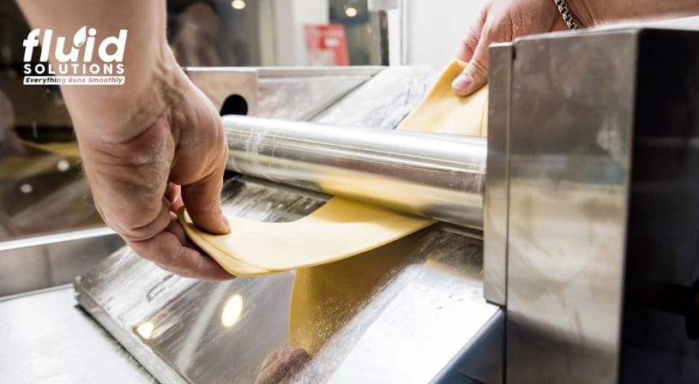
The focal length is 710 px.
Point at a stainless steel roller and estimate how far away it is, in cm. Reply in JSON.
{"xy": [364, 165], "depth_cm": 68.7}
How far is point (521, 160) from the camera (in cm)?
49.5
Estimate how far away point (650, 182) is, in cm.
45.8
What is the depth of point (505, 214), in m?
0.509
